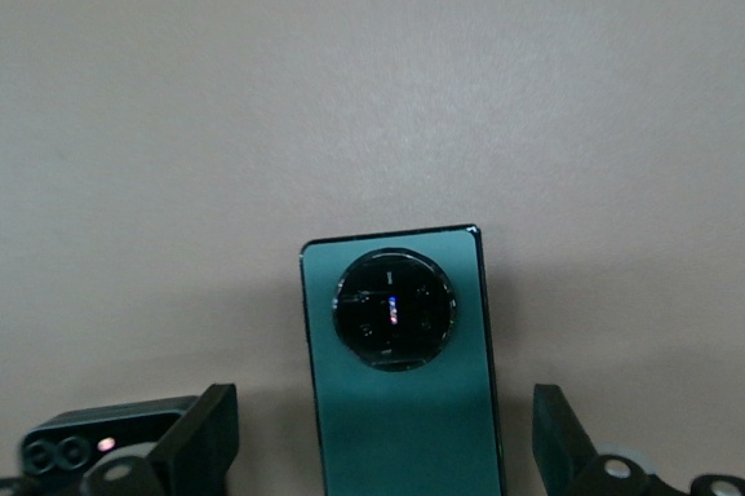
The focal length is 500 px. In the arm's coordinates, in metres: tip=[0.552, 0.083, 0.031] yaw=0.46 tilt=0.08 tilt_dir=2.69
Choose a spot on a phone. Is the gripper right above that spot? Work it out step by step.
Phone: at (394, 301)
Where the gripper would land: (389, 384)
Offset right in the image ≈ 0.003 m
Offset up in the image ≈ 0.031 m
Image right, in the arm's axes = (cos(yaw), sin(yaw)) = (cos(0.46), sin(0.46)) = (0.896, 0.444)
Image up, in the arm's axes = (-sin(yaw), cos(yaw)) = (-0.444, 0.896)
Move = offset right × image right + offset up × image up = 0.003 × (0.896, 0.444) + 0.031 × (-0.444, 0.896) = (-0.011, 0.029) m
New position = tip + move = (0.552, 0.083) + (-0.011, 0.029) = (0.541, 0.112) m
Distance to move = √((-0.011)² + 0.029²) = 0.031 m
Lined up (within 0.02 m)? 0.031 ≥ 0.02, so no
